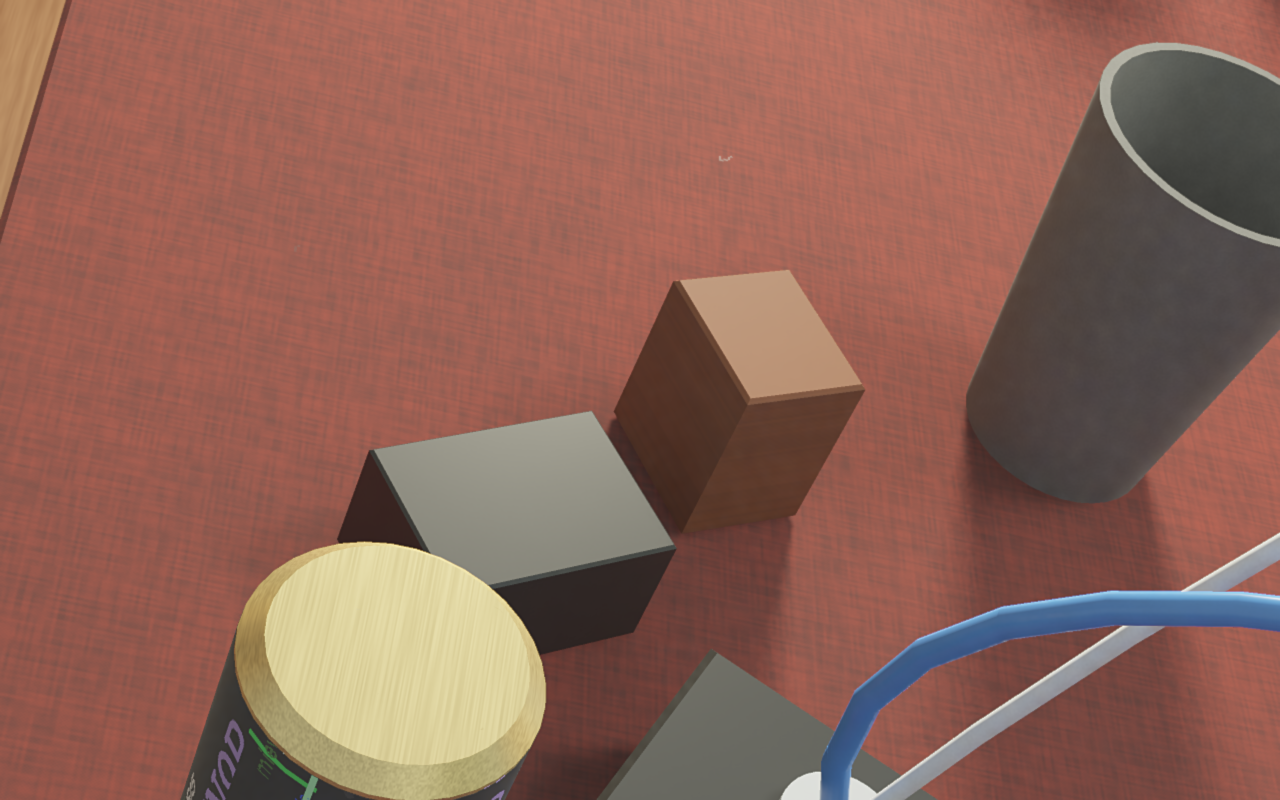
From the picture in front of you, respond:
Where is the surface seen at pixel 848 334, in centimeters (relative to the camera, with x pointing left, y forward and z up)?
(-6.2, 69.8, 1.9)

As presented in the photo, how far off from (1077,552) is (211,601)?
0.250m

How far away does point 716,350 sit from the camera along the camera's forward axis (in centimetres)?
59.4

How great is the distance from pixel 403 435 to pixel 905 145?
0.787 ft

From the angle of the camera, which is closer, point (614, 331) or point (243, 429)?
point (243, 429)

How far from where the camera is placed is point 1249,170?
2.176ft

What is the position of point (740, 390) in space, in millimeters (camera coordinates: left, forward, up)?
(-25, 586, 2)

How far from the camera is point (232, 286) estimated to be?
62.9 centimetres

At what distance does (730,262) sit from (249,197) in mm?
145

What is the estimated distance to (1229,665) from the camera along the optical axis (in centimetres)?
65.2

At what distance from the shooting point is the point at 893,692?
0.473m

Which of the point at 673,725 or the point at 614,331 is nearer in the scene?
the point at 673,725

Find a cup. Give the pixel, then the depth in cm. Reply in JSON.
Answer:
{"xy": [1138, 275], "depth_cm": 61.3}

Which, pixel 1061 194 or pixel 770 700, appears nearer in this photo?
pixel 770 700

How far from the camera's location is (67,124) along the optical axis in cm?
65.2

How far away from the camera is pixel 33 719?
0.517 metres

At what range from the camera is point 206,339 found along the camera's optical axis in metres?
0.612

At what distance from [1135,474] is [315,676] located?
354mm
